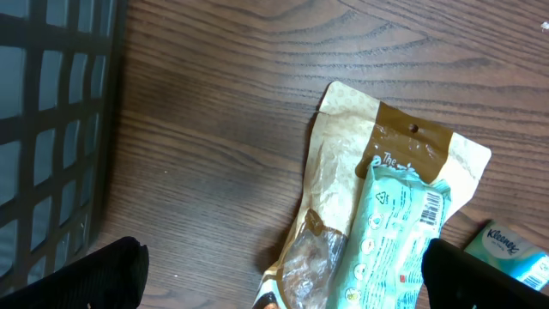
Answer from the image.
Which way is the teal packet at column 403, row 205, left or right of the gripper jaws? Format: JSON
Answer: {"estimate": "right"}
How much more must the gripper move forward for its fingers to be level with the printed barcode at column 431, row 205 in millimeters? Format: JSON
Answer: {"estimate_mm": 105}
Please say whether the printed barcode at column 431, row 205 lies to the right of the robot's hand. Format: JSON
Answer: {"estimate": true}
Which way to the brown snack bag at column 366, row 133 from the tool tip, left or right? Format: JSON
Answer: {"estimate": "right"}
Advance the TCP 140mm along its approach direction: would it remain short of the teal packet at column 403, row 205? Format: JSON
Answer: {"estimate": false}
